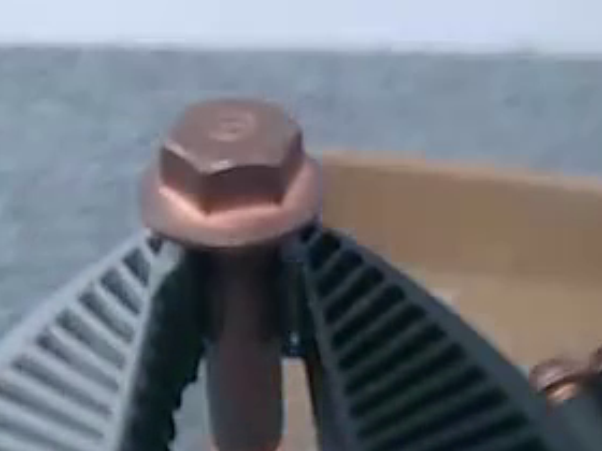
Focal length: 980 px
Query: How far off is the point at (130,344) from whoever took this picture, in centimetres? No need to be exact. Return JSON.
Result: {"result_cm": 10}
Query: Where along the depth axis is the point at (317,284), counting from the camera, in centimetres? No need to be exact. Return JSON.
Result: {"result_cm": 11}
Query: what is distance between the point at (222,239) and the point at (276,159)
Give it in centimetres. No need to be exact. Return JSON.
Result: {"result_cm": 1}
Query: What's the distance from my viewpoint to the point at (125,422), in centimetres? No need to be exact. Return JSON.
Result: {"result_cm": 9}
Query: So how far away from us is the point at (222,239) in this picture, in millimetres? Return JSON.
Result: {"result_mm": 110}
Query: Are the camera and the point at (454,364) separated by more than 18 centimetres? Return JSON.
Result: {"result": false}
